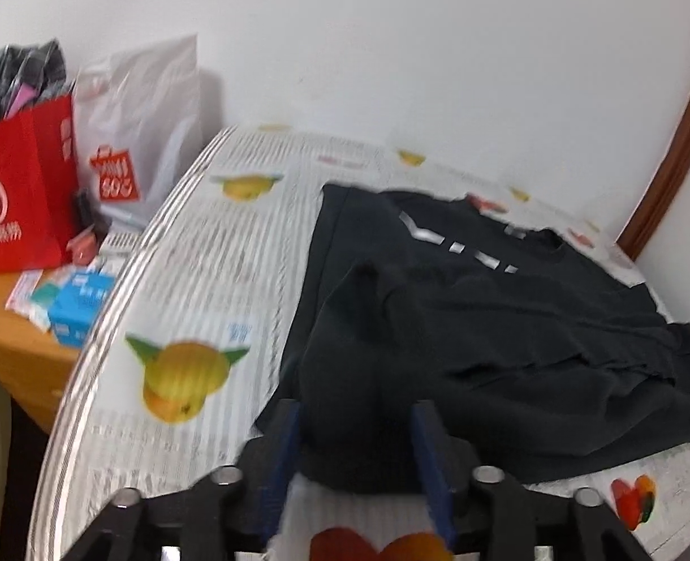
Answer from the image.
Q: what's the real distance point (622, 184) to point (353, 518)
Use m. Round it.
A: Around 0.91 meters.
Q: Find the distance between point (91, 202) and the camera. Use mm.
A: It's roughly 473 millimeters from the lens.
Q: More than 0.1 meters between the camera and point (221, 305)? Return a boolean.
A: true
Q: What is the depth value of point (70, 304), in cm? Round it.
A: It's 33 centimeters away.
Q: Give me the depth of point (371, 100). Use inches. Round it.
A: Its depth is about 22 inches.
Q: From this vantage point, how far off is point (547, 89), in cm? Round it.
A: It's 52 centimeters away.
